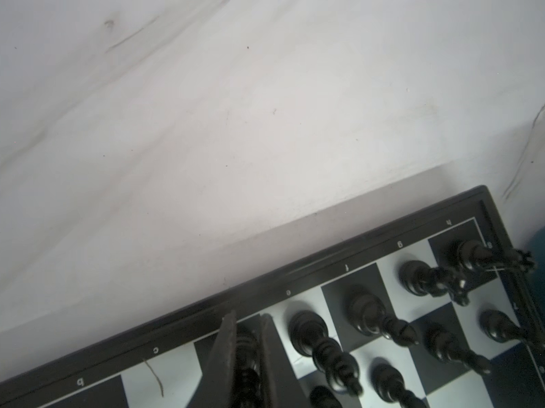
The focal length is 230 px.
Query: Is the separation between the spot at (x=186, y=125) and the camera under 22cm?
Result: yes
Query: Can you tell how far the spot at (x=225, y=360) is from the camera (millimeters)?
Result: Depth: 68mm.
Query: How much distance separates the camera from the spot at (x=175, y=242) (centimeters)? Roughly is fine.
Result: 13cm.
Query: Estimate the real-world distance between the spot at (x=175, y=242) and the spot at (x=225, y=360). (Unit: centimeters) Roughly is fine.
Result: Just about 8cm.
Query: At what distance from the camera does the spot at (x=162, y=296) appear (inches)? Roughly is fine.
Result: 5in or so.
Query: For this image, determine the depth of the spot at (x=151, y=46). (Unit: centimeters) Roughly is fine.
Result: Estimated at 14cm.
